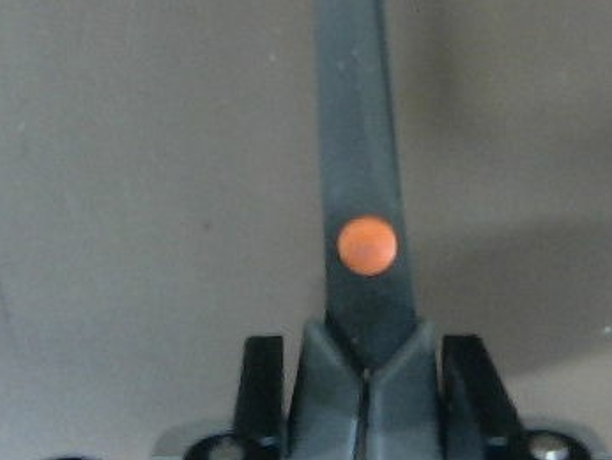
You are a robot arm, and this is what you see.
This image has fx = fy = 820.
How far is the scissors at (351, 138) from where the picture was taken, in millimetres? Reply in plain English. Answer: The camera's distance to the scissors at (351, 138) comes out to 139 millimetres.
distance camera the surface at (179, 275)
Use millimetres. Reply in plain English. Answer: From the viewpoint of this photo, the surface at (179, 275) is 167 millimetres away.
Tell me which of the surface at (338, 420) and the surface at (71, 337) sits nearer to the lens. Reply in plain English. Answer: Between the surface at (338, 420) and the surface at (71, 337), the lens is nearest to the surface at (338, 420).
